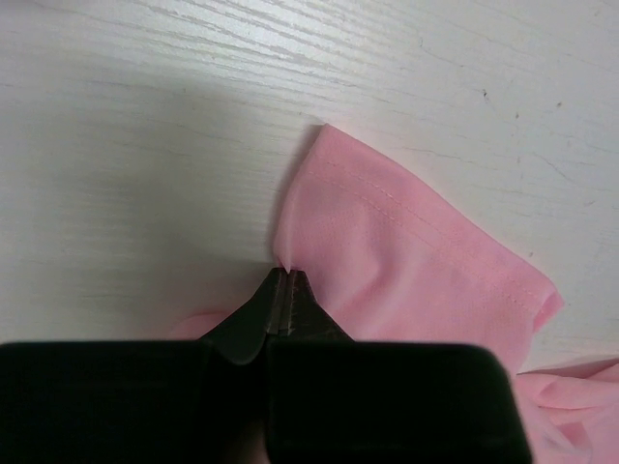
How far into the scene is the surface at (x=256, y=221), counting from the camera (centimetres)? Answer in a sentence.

From where the picture was taken, the surface at (x=256, y=221) is about 13.7 cm away.

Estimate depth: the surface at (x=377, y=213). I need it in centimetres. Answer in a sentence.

In camera coordinates, the surface at (x=377, y=213) has a depth of 14.5 cm.

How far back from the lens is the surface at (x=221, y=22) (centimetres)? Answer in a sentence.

Measured from the camera, the surface at (x=221, y=22) is 11.1 cm away.

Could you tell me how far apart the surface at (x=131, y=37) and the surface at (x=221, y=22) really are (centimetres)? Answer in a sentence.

The 3D distance between the surface at (x=131, y=37) and the surface at (x=221, y=22) comes to 2.6 cm.

